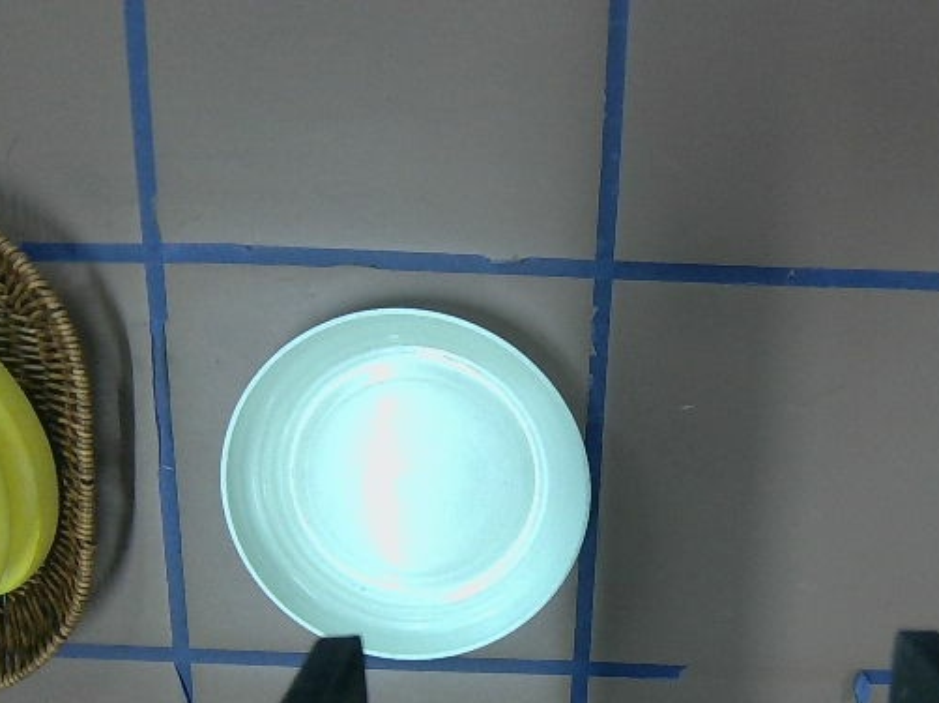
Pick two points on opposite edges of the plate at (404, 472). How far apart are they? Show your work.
Real size ≈ 19.8 cm
Edges: (233, 417), (579, 548)
Size in pixels = sqrt((579 - 233)^2 + (548 - 417)^2) = 370 px
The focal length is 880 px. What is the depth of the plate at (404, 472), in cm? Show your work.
Depth = focal length * real size / size in pixels = 880 * 19.8 / 370 = 47.1 cm
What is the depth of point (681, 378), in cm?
47.9
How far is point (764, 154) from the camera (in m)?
0.449
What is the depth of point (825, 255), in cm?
46.2
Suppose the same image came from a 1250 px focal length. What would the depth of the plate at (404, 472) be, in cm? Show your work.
Depth = focal length * real size / size in pixels = 1250 * 19.8 / 370 = 66.9 cm
